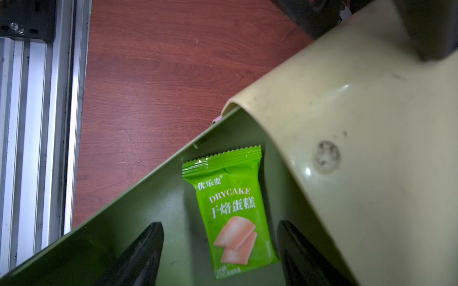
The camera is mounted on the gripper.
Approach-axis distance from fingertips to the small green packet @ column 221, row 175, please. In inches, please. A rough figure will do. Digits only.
1
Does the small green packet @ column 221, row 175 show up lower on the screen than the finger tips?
no
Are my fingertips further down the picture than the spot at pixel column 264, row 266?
no
